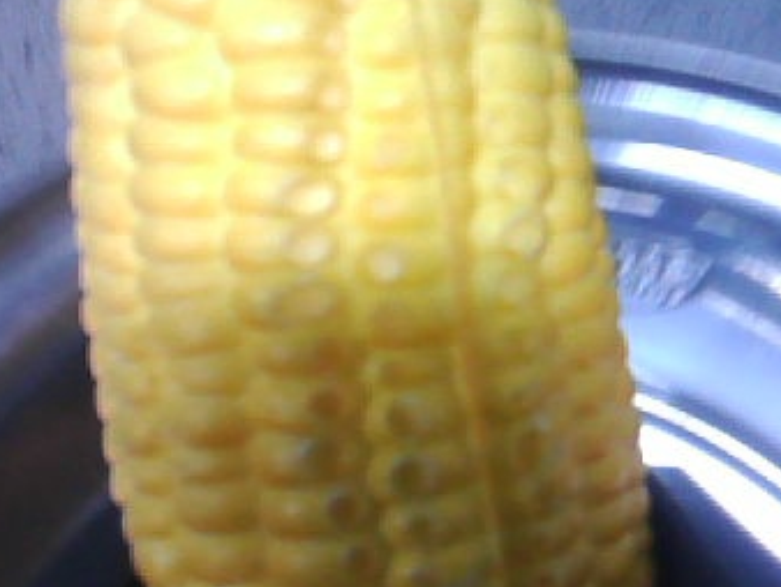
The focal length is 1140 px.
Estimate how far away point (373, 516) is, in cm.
9.1
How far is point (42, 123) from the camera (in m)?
0.32
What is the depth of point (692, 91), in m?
0.18
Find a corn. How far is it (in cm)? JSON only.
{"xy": [350, 276], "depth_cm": 8.8}
